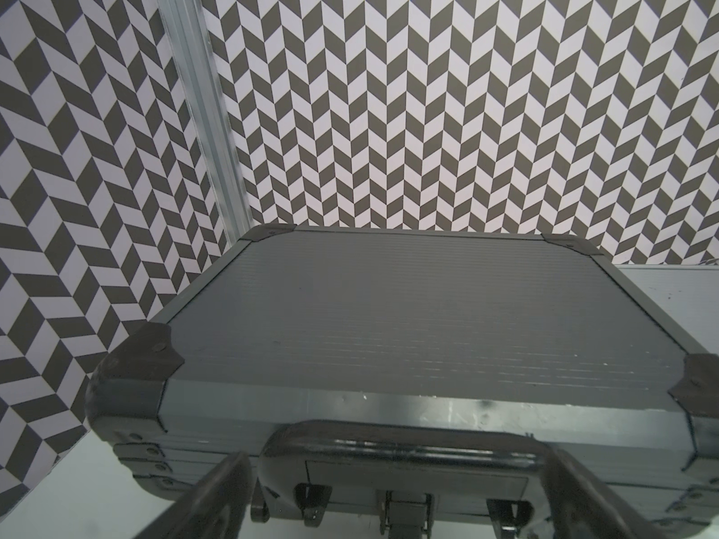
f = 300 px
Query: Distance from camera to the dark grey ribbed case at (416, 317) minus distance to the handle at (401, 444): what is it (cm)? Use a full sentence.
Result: Behind the handle at (401, 444), at a greater camera distance, sits the dark grey ribbed case at (416, 317), by 7.0 cm.
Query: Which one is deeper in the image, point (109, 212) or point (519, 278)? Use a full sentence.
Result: Between point (109, 212) and point (519, 278), the one that lies farther from the camera is point (109, 212).
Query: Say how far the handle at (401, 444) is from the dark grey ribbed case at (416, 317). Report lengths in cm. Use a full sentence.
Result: The real-world distance between the handle at (401, 444) and the dark grey ribbed case at (416, 317) is approximately 7.9 cm.
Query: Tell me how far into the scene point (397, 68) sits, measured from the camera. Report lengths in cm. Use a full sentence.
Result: The depth of point (397, 68) is 40.1 cm.
